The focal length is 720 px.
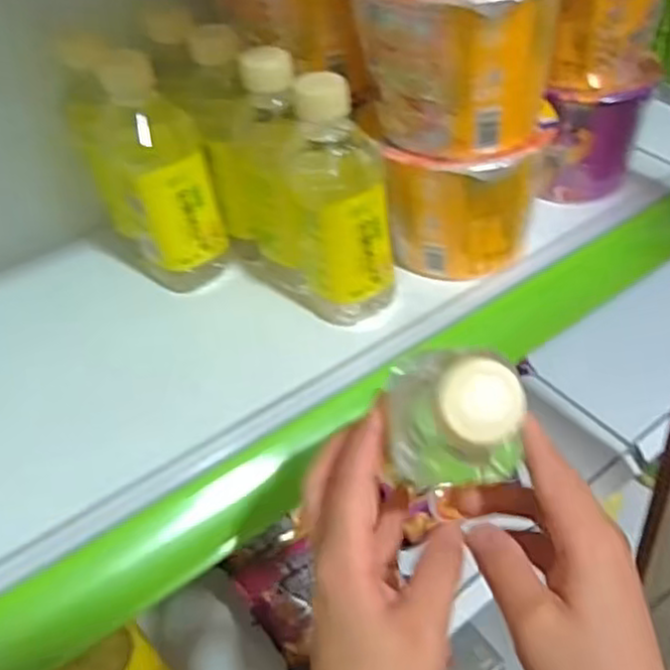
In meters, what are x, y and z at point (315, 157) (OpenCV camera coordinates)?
(-0.009, -0.112, 0.468)

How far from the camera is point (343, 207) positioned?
1.544 ft

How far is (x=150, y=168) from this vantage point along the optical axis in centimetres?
52.3

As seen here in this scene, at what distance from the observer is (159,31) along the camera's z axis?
0.554 m

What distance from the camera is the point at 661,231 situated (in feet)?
2.044

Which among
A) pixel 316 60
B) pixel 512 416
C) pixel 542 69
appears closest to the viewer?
pixel 512 416

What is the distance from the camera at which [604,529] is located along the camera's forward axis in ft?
0.892

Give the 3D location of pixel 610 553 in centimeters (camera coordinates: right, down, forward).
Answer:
(10.9, 8.7, 26.7)

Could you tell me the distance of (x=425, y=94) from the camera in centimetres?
45.7

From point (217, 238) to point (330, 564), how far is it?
13.68 inches

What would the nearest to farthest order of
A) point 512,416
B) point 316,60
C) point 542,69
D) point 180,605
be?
1. point 512,416
2. point 542,69
3. point 316,60
4. point 180,605

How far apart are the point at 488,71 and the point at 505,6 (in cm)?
4.0

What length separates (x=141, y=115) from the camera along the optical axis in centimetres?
51.4

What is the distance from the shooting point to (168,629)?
0.816 meters

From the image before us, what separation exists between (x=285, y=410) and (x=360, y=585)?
20.8cm

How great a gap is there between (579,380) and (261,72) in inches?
25.37

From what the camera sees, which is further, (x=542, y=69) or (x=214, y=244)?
(x=214, y=244)

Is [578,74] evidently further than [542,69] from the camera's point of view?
Yes

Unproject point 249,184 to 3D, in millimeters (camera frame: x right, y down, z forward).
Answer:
(-56, -107, 535)

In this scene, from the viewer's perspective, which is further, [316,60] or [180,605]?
[180,605]

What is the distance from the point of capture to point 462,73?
17.30 inches

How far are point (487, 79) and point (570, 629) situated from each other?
0.325 metres

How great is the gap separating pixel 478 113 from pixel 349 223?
0.110 metres
